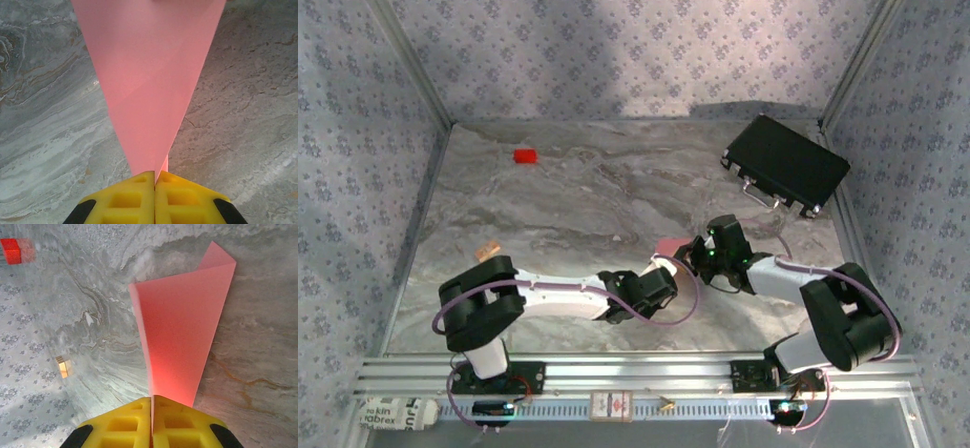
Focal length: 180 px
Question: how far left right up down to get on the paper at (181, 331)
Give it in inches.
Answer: Right by 0.7in / up by 1.2in

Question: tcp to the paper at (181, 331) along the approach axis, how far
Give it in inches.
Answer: 0.9in

